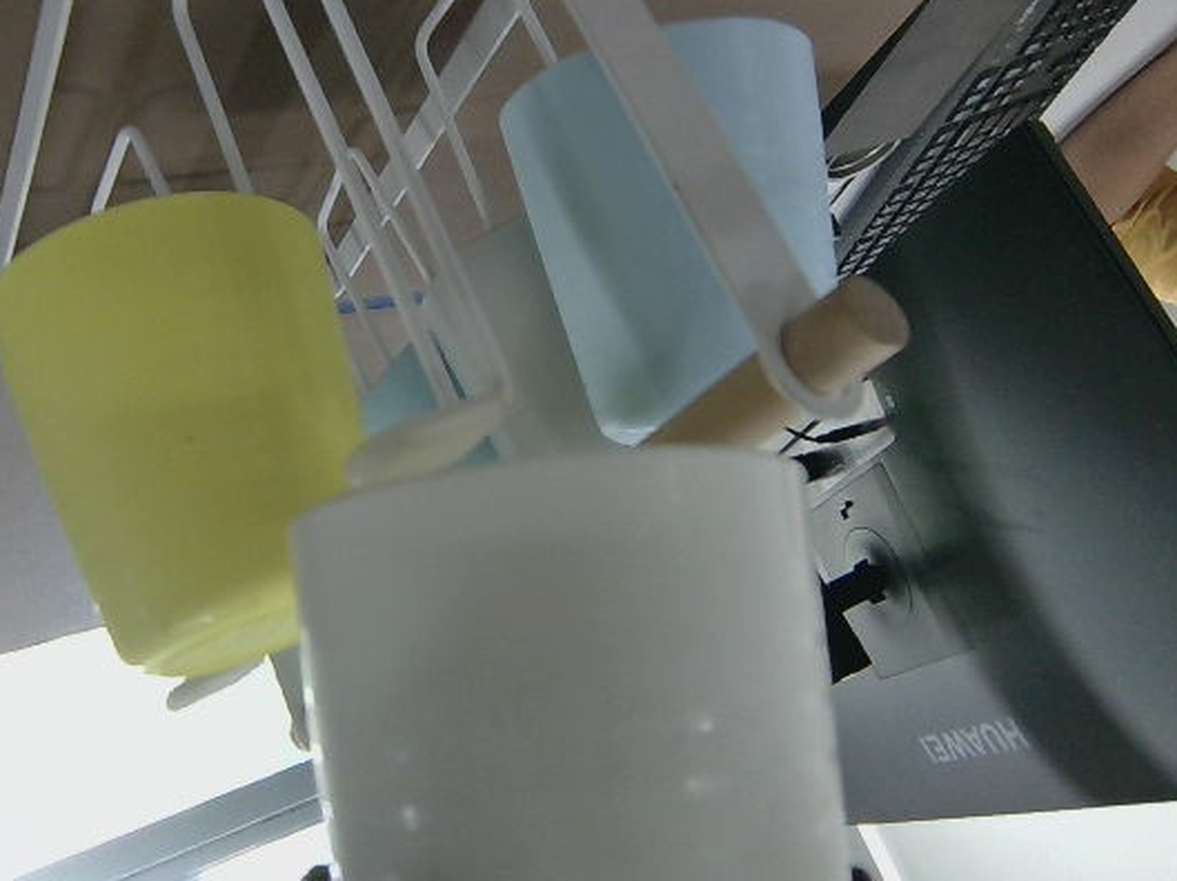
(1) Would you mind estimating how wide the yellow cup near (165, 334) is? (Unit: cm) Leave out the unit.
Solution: 6.4
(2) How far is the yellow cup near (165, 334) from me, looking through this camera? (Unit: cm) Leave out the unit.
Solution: 19.4
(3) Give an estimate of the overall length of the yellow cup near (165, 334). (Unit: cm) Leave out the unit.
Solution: 9.5
